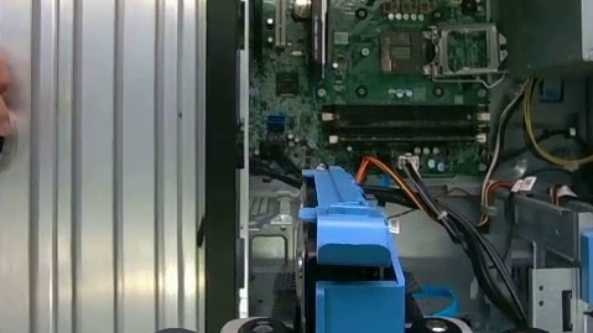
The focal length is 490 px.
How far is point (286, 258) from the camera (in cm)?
47.8
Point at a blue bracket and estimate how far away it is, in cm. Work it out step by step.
Position in the image: (359, 316)
Edges: (316, 286), (402, 279)
Size in the image = sqrt((402 - 316)^2 + (286 - 279)^2) = 86 px
Actual size: about 2.1 cm
Distance = focal length * actual size / size in the image = 490 * 2.1 / 86 = 12.0 cm
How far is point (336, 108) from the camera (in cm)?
45.9
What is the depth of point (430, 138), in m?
0.464
